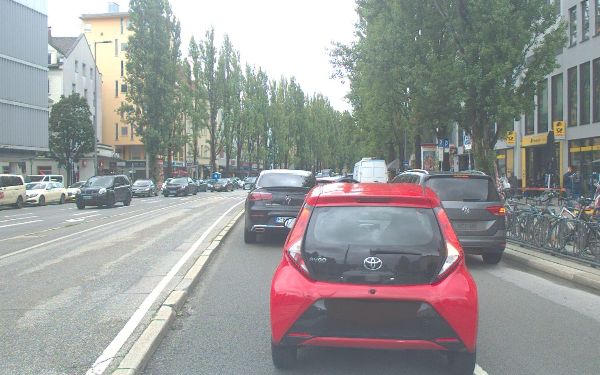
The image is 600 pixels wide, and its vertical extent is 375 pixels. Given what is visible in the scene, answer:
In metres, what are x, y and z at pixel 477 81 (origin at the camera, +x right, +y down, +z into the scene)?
(8.14, -4.64, 27.23)

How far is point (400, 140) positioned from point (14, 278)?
156 feet

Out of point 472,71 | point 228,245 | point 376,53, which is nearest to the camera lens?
point 228,245

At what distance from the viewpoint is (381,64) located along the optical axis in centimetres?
2999

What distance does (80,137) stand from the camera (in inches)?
2792

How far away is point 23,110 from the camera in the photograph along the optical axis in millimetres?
57368

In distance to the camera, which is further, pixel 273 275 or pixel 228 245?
pixel 228 245

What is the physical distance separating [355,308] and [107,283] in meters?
4.64

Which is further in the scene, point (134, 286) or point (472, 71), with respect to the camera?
point (472, 71)

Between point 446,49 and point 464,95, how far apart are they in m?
4.81

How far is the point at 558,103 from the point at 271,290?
37442 mm

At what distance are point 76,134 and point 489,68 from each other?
177 ft

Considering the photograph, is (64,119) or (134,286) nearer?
(134,286)

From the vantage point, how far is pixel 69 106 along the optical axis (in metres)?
68.5

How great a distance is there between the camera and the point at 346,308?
4.38 metres

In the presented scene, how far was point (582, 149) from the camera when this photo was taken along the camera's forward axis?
3610 centimetres

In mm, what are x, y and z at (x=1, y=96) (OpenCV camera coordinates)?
(-27393, -7928, 54221)

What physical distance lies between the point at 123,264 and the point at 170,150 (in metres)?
72.0

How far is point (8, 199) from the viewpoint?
32.1m

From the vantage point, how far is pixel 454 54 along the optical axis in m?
31.5

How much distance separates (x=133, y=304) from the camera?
258 inches

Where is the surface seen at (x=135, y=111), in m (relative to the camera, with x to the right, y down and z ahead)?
(-20.61, -9.05, 74.19)

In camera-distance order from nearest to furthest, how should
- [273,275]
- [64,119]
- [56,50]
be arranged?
[273,275] < [64,119] < [56,50]
